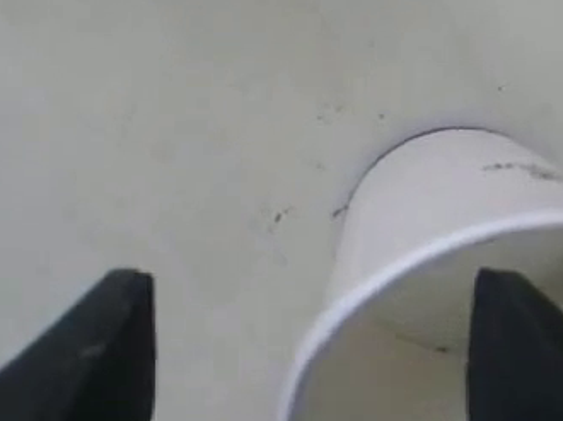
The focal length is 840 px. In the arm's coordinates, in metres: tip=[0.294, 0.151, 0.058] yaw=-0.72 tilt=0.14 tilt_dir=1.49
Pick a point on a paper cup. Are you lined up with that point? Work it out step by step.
Paper cup: pixel (425, 201)
Where the gripper would land: (316, 329)
Gap right in the image ≈ 0.015 m
Gap up in the image ≈ 0.015 m
Image right, in the arm's axes = (cos(yaw), sin(yaw)) = (cos(-0.72), sin(-0.72)) = (0.752, -0.659)
Image up, in the arm's axes = (-sin(yaw), cos(yaw)) = (0.659, 0.752)
Move = gap right * image right + gap up * image up = 0.015 * (0.752, -0.659) + 0.015 * (0.659, 0.752) = (0.021, 0.001) m
Target = tip + move = (0.294, 0.151) + (0.021, 0.001) = (0.315, 0.152) m
Distance to move = sqrt(0.021^2 + 0.001^2) = 0.021 m
Lined up (within 0.02 m)? 0.021 >= 0.02, so no
